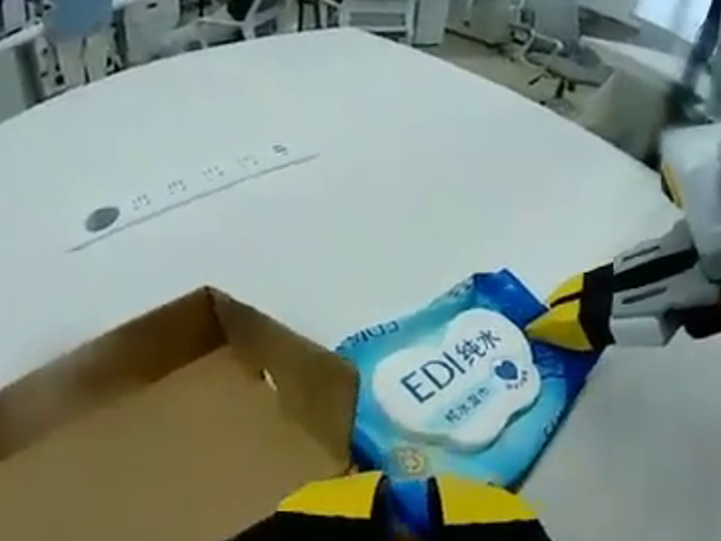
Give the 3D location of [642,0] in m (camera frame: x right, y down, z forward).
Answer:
(2.574, -2.645, 2.703)

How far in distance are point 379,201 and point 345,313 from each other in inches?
5.60

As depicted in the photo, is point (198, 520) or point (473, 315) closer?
point (198, 520)

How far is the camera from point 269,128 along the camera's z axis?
50.9cm

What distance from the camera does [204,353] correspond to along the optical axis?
250 millimetres

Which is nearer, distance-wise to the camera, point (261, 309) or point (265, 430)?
point (265, 430)

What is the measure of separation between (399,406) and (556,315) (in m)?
0.11

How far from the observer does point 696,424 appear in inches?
9.04

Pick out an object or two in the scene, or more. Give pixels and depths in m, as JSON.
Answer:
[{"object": "pack", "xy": [465, 390], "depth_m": 0.217}, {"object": "cardboard shoe box", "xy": [92, 500], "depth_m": 0.139}]

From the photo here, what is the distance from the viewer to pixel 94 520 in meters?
0.13

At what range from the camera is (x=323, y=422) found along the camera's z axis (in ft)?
0.50

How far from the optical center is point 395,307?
30.8cm

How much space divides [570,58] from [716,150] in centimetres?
277.1

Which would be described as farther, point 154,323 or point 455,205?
point 455,205

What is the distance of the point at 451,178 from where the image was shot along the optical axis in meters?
0.45

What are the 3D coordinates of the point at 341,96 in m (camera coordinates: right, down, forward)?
(-0.034, -0.265, 0.601)

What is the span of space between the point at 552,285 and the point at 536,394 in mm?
142

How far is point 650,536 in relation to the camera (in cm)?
17.5
